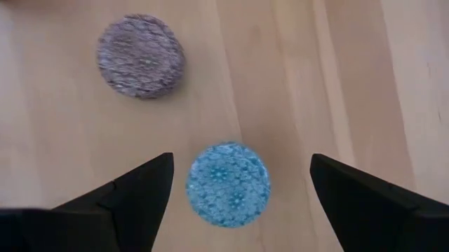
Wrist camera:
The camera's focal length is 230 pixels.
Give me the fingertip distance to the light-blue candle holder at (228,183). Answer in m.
~0.058 metres
